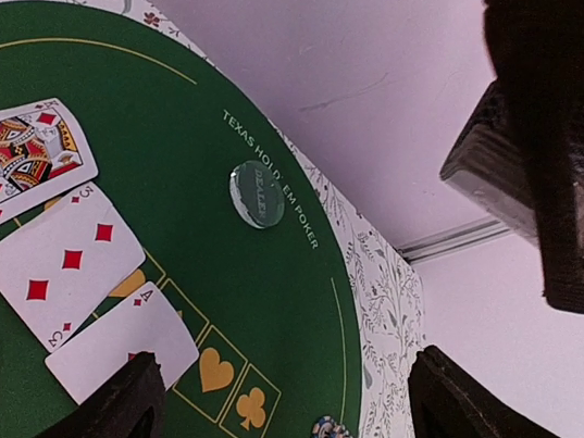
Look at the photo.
Input: Can you confirm the card at (9, 159) lies to the right of the end effector?
a. Yes
b. No
Output: b
Input: how far away is the card at (9, 159) from the camera in this shot
a. 100 millimetres
b. 391 millimetres
c. 158 millimetres
d. 248 millimetres
Output: c
